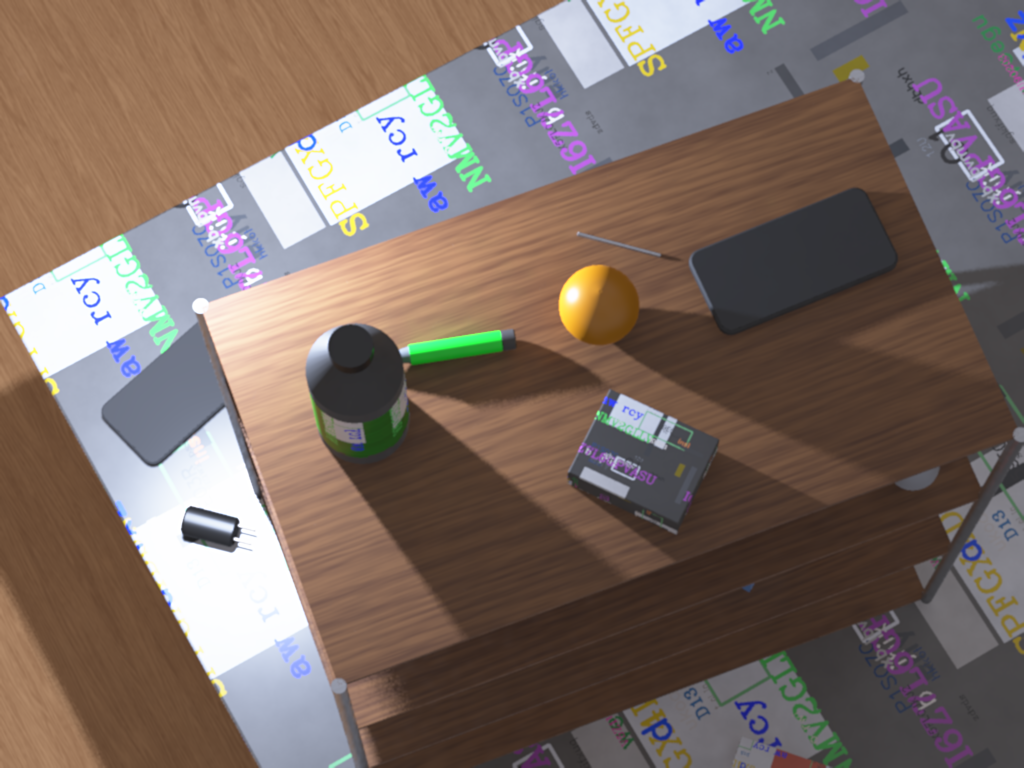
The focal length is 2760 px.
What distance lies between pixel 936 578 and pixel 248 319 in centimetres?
67.7

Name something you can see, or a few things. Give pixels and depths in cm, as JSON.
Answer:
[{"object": "ball", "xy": [599, 305], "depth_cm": 192.5}, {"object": "phone", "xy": [167, 400], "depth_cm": 245.3}]

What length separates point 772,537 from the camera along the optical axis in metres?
2.09

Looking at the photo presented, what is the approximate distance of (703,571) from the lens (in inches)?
82.01

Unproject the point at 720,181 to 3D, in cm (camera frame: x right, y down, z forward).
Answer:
(15.2, -14.8, 201.4)

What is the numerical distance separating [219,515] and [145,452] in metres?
0.09

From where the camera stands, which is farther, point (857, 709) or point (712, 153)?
point (857, 709)

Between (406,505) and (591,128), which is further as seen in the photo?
(591,128)

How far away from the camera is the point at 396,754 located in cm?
219.8

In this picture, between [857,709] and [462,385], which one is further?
[857,709]

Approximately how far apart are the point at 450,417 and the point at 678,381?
0.16m

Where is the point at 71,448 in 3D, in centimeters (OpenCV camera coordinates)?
(-50.2, 7.3, 314.8)

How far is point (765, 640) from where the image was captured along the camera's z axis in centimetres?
238.7

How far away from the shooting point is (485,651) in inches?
81.26

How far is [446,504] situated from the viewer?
76.27 inches

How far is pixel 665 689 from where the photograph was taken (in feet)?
7.79

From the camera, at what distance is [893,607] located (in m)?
2.40

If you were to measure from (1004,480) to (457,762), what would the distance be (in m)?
0.54
